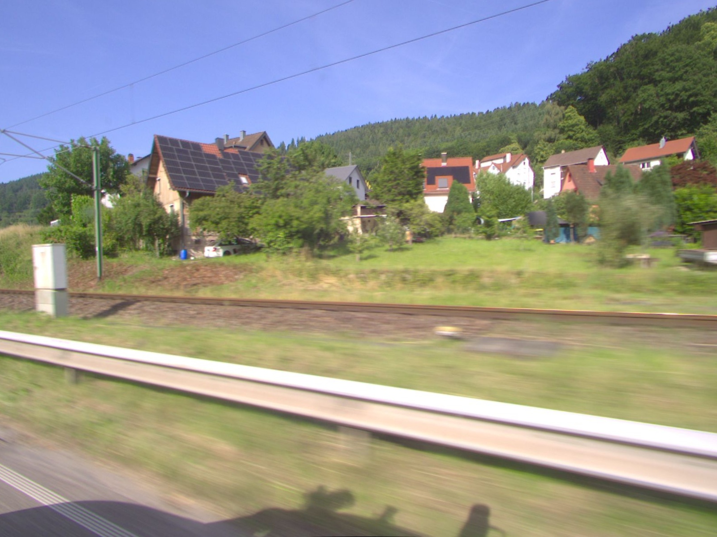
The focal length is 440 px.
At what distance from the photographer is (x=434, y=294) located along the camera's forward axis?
13.2 meters

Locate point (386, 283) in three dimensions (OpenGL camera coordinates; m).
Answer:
(1.08, -0.56, -17.10)

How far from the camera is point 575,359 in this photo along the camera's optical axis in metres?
5.10

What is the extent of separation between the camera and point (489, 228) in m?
39.3

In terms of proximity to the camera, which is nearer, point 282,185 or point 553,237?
point 282,185

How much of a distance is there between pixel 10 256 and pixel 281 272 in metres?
42.2

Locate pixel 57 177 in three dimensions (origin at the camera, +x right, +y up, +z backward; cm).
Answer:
(-3104, 901, -4569)

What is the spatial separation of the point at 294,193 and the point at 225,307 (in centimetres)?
1881

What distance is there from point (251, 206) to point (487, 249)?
53.5ft

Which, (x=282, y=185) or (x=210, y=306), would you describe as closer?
(x=210, y=306)

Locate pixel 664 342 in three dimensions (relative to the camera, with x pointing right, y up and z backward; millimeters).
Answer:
(3965, -924, -5655)

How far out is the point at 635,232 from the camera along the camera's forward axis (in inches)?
688

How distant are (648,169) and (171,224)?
112ft

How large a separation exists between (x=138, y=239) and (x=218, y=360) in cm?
3548

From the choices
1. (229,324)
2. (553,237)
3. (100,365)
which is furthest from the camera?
(553,237)

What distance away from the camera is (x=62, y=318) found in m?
9.71

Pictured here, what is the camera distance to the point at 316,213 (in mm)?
25482

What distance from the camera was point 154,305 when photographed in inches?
441

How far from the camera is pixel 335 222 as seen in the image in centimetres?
2676

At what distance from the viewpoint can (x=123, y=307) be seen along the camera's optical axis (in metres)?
11.6

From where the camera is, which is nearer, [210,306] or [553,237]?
[210,306]

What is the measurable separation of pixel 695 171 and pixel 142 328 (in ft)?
217

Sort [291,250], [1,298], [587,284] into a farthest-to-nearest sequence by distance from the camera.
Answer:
1. [291,250]
2. [1,298]
3. [587,284]
